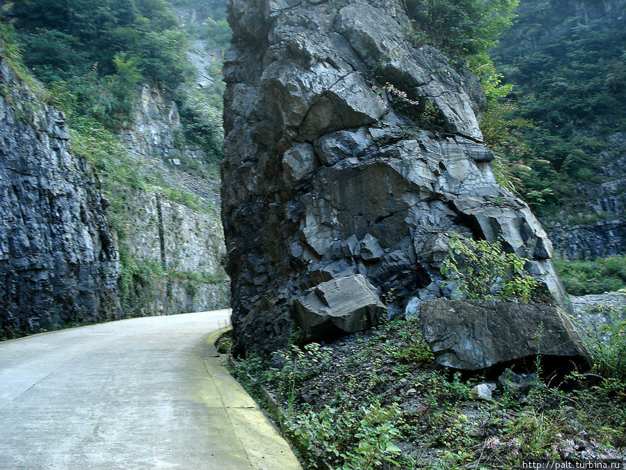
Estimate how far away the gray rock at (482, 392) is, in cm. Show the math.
Edge pixels: (469, 392), (491, 392)
Actual size: about 22.2 cm
Apparent size = 491 - 469 = 22 px
Focal length: about 420 px
Distance from the camera = focal length * actual size / apparent size = 420 * 22.2 / 22 = 423.8 cm
